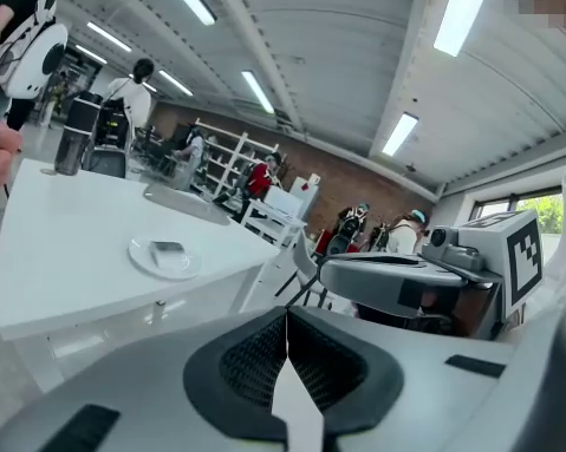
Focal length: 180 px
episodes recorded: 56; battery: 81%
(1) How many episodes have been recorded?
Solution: A total of 56 episodes have been recorded.
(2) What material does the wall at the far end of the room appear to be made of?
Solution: Reddish-brown brick
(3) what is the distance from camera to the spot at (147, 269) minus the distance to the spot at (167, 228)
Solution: -0.19 m
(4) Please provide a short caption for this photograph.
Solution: Gripper's view of a busy indoor workspace
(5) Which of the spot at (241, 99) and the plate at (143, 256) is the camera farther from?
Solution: the spot at (241, 99)
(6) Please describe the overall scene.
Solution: A wide-angle view past a pair of black gripper fingers shows a bright indoor workspace with a white table in the foreground. Several people are standing farther back among desks and shelving. Long ceiling lights illuminate the room, and greenery is visible through a window on the right.
